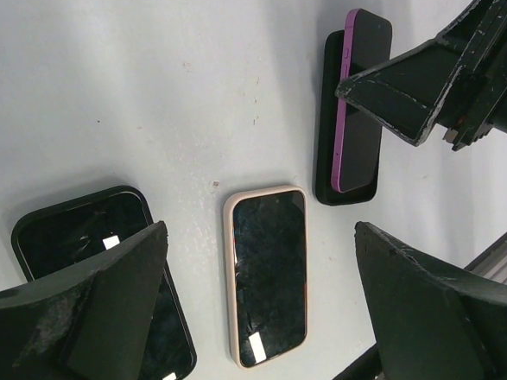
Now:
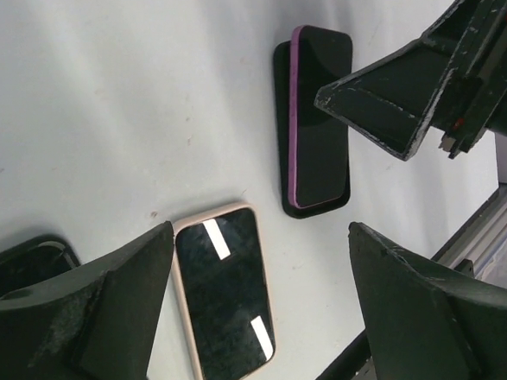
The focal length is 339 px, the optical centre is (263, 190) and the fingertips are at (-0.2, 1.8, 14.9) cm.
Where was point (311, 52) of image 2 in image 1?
[360, 36]
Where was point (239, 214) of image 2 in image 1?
[291, 195]
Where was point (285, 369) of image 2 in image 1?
[312, 357]
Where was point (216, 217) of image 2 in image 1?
[270, 194]
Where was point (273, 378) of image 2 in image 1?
[300, 363]
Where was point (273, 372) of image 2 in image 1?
[301, 357]
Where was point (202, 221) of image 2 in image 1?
[258, 196]
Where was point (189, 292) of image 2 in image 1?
[238, 262]
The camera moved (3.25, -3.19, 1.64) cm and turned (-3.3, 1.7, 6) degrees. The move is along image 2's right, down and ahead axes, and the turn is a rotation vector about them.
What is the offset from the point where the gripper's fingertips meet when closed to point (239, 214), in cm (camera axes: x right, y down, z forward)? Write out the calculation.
Match in image 1: (291, 195)
Lens distortion: small
With the camera's turn undone = (291, 195) rotated by (3.3, -1.7, -6) degrees = (280, 173)
Disparity in x = 280 − 239 = 41 px
Pixels from centre = 280 − 263 = 17 px
Depth = (focal length × move right − pixels from centre × move ahead) ÷ disparity = (339 × 3.25 − 17 × 1.64) ÷ 41 = (1101.75 − 27.88) ÷ 41 = 1073.87 ÷ 41 = 26.2 cm
Right of the camera = (x − centre x) × depth ÷ focal length = (239 − 263) × 26.2 ÷ 339 = -1.9 cm
Down from the camera = (y − centre y) × depth ÷ focal length = (214 − 190) × 26.2 ÷ 339 = 1.9 cm
Offset = (right, down, depth) − fingertips = (-1.9, 1.9, 26.2) − (-0.2, 1.8, 14.9) = (-1.7, 0.1, 11.3) cm
Is that point where the fingertips would close? no
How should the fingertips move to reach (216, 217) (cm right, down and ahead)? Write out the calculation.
Match in image 1: (270, 194)
Lens distortion: small
With the camera's turn undone = (270, 194) rotated by (3.3, -1.7, -6) degrees = (259, 174)
Disparity in x = 259 − 216 = 43 px
Pixels from centre = 259 − 263 = -4 px
Depth = (focal length × move right − pixels from centre × move ahead) ÷ disparity = (339 × 3.25 − (-4) × 1.64) ÷ 43 = (1101.75 − (-6.56)) ÷ 43 = 1108.31 ÷ 43 = 25.8 cm
Right of the camera = (x − centre x) × depth ÷ focal length = (216 − 263) × 25.8 ÷ 339 = -3.6 cm
Down from the camera = (y − centre y) × depth ÷ focal length = (217 − 190) × 25.8 ÷ 339 = 2.1 cm
Offset = (right, down, depth) − fingertips = (-3.6, 2.1, 25.8) − (-0.2, 1.8, 14.9) = (-3.4, 0.3, 10.9) cm
Is that point where the fingertips would close? no
